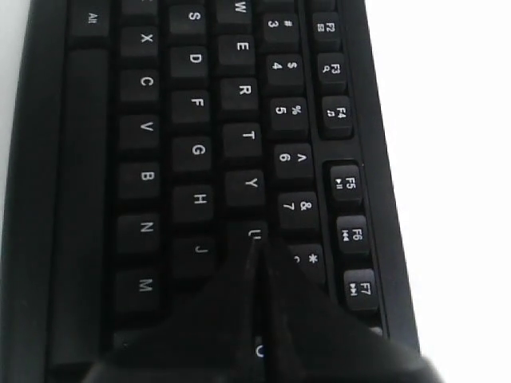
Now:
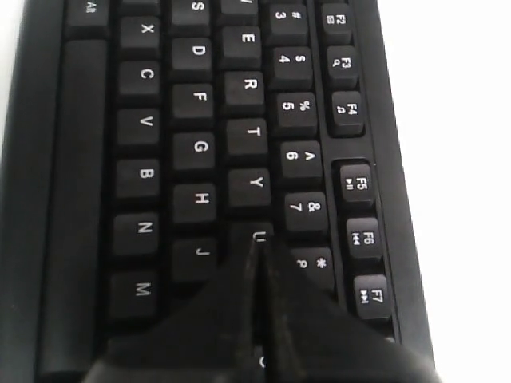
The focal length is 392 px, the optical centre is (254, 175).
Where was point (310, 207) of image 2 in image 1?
[302, 206]
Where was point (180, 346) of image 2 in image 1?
on the gripper
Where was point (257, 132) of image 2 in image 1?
[252, 135]
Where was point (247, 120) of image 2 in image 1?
[243, 125]
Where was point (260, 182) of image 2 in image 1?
[255, 183]
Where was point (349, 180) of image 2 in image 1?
[338, 180]
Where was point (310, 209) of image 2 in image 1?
[302, 208]
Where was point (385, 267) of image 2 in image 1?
[373, 262]
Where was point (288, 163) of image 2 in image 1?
[281, 165]
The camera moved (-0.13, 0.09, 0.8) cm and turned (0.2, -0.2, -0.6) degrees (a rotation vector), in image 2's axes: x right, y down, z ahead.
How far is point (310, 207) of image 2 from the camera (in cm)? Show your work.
Match in image 1: (302, 206)
Lens distortion: small
Corrected for the turn = (302, 206) rotated by (-0.2, 0.2, 0.6) degrees = (303, 208)
Shift in x = 303 - 310 = -7 px, too small to triangulate
Estimated depth ≈ 13.4 cm
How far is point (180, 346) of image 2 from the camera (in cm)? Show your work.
Match in image 1: it moves with the camera, so can't triangulate
Estimated depth ≈ 6.1 cm
